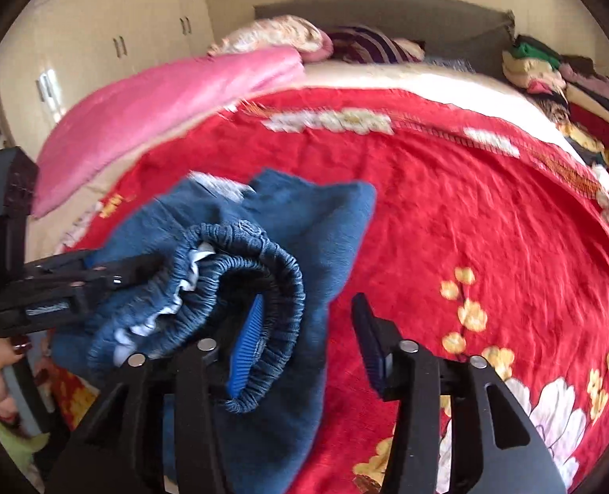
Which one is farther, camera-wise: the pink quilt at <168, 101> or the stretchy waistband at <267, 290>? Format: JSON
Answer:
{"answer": "pink quilt"}
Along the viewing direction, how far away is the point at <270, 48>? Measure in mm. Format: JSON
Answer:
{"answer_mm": 689}
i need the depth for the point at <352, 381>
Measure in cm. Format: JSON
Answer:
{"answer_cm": 10.9}
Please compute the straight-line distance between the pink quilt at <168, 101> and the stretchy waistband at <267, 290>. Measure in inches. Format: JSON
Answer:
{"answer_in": 26.3}
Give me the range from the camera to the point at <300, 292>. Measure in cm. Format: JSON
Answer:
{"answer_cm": 11.2}
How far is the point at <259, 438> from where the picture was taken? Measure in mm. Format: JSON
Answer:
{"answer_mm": 86}
